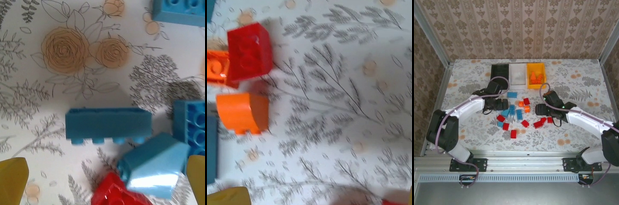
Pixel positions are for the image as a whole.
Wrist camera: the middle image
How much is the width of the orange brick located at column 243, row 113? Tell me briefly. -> Approximately 41 mm.
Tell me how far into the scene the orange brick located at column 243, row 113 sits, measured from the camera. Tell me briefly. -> About 166 mm from the camera.
